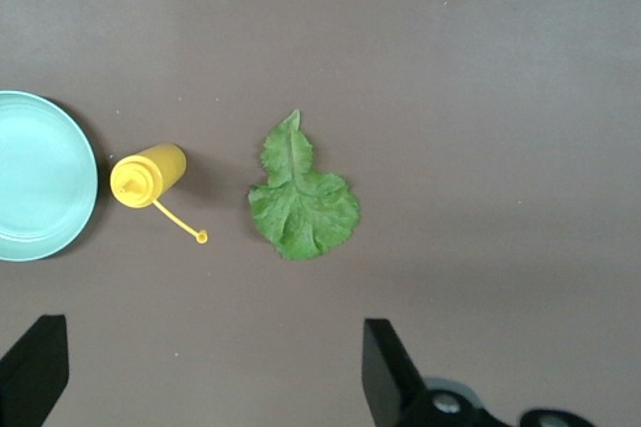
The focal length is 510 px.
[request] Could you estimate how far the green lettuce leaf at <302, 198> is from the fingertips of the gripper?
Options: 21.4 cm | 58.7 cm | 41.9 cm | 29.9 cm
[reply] 41.9 cm
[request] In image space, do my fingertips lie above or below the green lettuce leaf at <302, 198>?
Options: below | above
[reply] below
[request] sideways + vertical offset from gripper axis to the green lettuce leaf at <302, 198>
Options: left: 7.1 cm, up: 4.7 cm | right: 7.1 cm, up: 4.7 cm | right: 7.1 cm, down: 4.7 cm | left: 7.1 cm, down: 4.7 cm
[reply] right: 7.1 cm, down: 4.7 cm
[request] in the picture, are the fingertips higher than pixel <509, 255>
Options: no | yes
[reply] no
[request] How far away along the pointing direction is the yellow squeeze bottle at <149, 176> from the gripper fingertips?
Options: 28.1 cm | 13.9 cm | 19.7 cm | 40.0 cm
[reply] 28.1 cm
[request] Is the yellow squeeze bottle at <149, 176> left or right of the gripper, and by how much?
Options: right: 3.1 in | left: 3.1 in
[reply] left: 3.1 in
